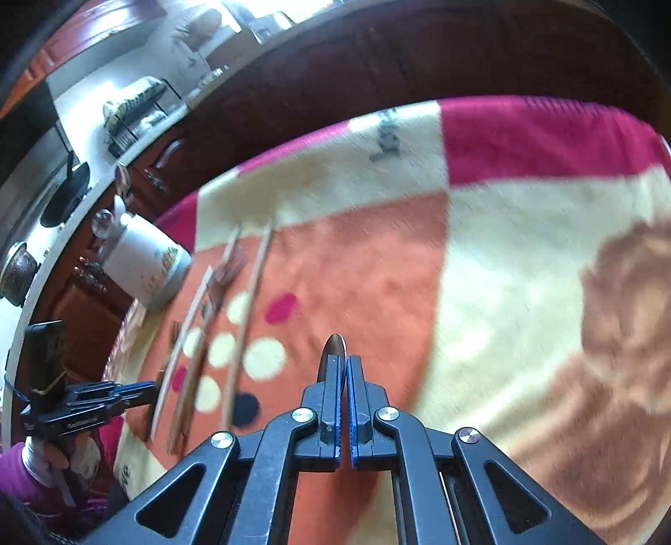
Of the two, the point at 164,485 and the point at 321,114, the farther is the point at 321,114.
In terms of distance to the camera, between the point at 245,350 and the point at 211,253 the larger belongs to the point at 211,253.
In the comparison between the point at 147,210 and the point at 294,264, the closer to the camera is the point at 294,264.
